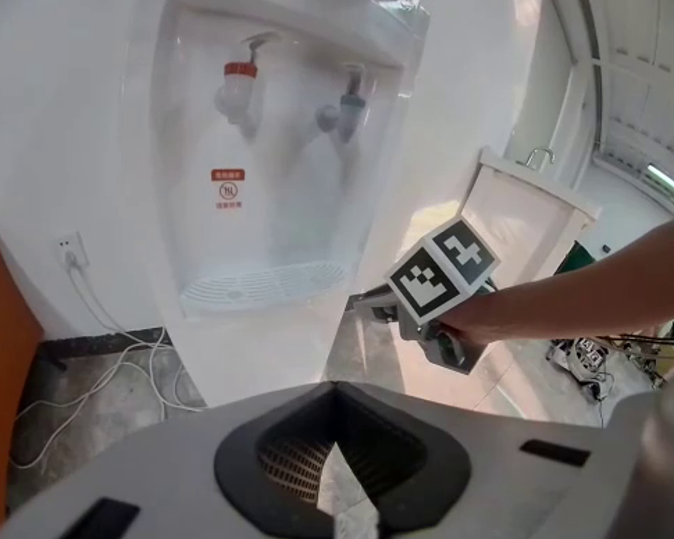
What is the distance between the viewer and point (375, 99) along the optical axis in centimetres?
21.0

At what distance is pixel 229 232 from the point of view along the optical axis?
23.0 centimetres

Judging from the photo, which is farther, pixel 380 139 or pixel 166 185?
pixel 380 139

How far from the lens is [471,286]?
15.7 centimetres

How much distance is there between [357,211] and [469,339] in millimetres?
223

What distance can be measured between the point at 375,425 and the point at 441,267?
0.138 metres

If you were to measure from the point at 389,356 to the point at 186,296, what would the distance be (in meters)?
0.770

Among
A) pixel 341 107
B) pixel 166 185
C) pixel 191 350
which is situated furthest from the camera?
pixel 191 350

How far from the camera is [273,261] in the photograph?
0.936 feet

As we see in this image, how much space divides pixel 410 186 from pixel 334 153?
0.518 m

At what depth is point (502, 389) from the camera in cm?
83.2

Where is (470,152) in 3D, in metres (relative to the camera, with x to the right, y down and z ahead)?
(0.527, -0.472, 0.701)

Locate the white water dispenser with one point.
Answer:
(264, 138)

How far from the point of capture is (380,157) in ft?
0.831

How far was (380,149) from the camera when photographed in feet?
0.813

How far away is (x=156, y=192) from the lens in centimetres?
14.6

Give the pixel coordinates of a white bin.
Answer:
(531, 214)

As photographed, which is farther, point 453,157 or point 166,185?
point 453,157

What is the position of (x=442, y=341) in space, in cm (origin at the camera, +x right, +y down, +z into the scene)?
(12.3, 8.2, 22.0)
